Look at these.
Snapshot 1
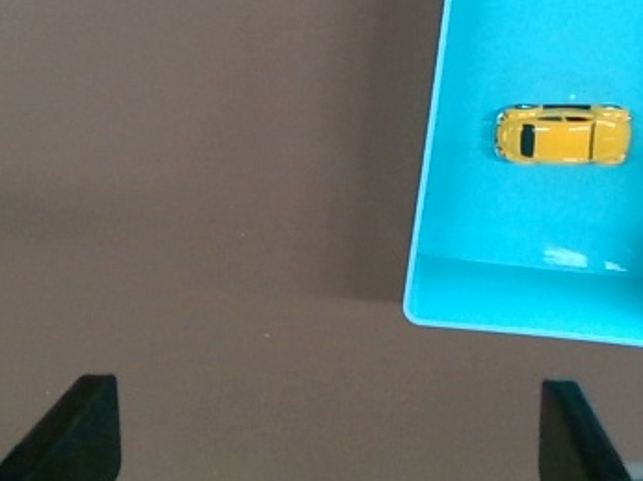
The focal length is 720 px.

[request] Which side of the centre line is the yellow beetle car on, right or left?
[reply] right
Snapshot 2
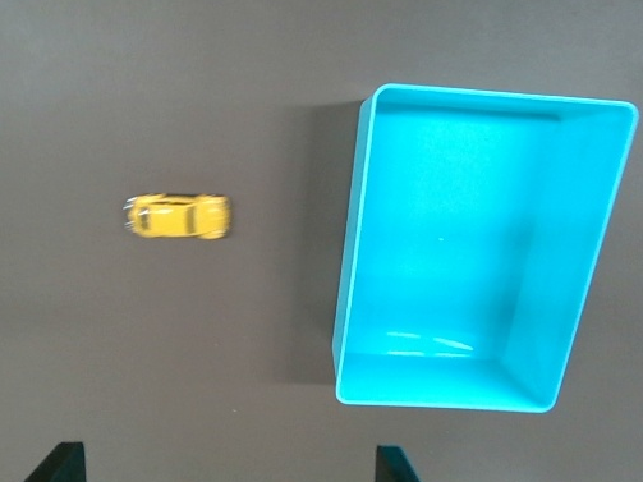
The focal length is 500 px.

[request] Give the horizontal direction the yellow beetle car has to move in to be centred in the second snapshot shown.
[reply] right
